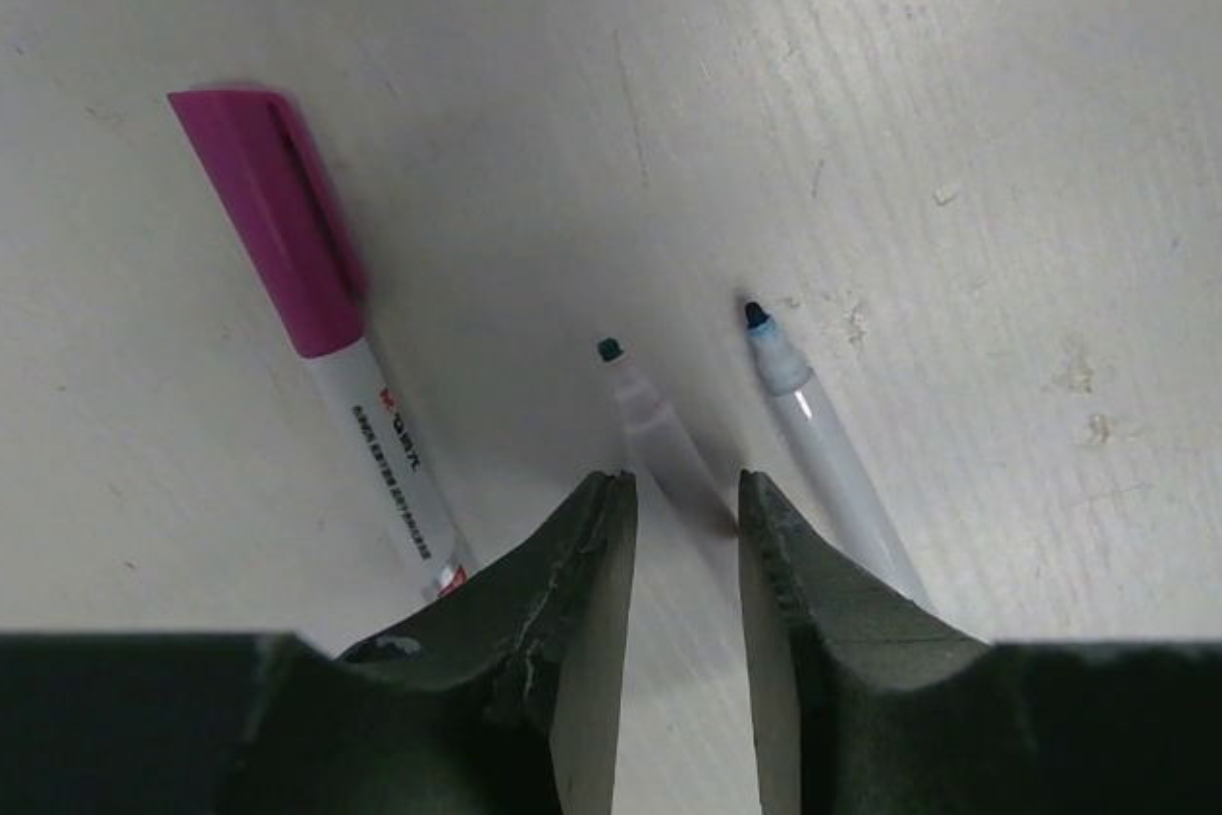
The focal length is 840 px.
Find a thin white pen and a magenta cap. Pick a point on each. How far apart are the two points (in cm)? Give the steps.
Thin white pen: pixel (816, 434), depth: about 14.8 cm
Magenta cap: pixel (241, 126), depth: about 11.8 cm
Offset across the image: about 9.7 cm
Depth offset = 14.8 - 11.8 = 3.0 cm
Straight-line distance = sqrt(offset across the image^2 + depth offset^2) = sqrt(9.7^2 + 3.0^2) = 10.2 cm
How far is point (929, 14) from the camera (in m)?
0.125
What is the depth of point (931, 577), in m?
0.167
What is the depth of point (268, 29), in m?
0.121
